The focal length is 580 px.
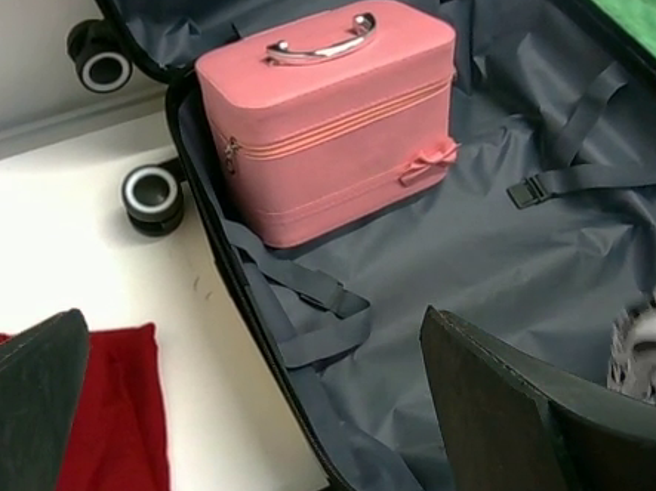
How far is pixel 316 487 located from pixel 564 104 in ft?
1.376

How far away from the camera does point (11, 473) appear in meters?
0.102

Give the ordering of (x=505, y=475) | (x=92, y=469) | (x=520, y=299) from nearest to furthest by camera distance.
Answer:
(x=505, y=475) < (x=92, y=469) < (x=520, y=299)

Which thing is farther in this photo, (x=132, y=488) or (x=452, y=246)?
(x=452, y=246)

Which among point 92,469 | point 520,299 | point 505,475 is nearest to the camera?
point 505,475

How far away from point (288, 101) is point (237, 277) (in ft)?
0.430

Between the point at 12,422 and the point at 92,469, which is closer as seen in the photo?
the point at 12,422

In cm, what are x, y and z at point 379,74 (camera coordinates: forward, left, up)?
(44.0, -3.8, 12.8)

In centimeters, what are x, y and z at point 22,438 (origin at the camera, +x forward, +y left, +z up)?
(10.7, 5.9, -3.8)

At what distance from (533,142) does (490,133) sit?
0.042 meters

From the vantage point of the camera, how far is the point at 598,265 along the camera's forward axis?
0.532 m

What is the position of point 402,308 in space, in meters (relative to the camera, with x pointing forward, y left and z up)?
(0.504, -0.062, -0.054)

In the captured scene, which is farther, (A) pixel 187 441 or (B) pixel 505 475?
(A) pixel 187 441

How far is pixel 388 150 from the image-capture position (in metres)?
0.489

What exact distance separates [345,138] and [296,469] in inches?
10.30

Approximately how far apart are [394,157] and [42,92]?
39.1 cm

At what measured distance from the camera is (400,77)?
453 mm

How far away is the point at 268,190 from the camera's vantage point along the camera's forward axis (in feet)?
1.512

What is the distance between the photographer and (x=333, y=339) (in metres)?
0.446

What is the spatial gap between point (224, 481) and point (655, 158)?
18.09 inches

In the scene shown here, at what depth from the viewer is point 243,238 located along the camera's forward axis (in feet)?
1.539

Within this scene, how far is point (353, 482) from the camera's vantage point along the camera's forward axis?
1.192ft

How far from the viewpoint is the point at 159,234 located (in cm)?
54.1
